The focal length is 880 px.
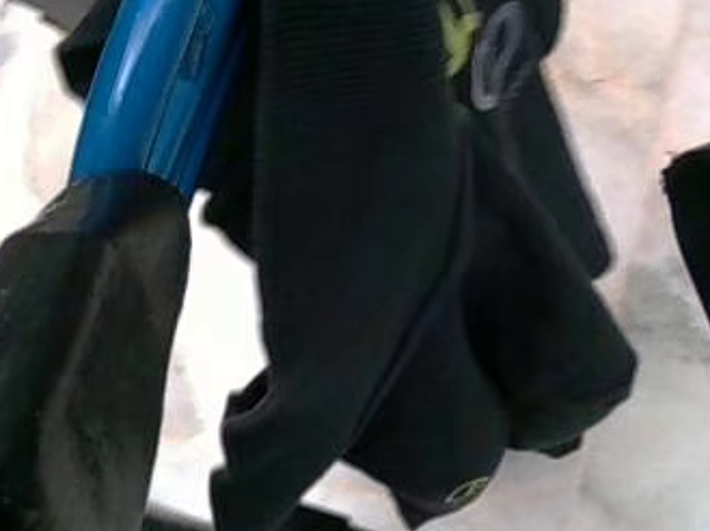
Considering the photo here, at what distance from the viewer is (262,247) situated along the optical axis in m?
0.125

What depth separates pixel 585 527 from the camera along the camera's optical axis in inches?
26.14

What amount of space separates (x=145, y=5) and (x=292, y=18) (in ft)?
0.060

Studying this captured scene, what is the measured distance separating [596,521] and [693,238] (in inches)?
24.31

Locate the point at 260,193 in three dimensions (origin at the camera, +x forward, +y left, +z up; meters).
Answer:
(0.121, 0.013, 0.010)

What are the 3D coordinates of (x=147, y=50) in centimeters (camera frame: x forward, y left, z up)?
(10.5, 2.5, 2.6)

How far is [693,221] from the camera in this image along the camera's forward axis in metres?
0.097

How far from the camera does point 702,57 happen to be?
2.574 feet

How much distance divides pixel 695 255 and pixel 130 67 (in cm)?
7.0

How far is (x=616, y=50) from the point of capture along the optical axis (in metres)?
0.801

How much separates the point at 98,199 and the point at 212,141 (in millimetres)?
32

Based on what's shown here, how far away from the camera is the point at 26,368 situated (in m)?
0.062

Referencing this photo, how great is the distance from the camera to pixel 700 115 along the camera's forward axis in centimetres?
77.0

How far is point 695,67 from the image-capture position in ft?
2.569

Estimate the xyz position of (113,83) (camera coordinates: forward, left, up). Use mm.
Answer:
(106, 29, 22)

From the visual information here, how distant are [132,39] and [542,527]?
63.6cm

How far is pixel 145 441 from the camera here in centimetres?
8.1
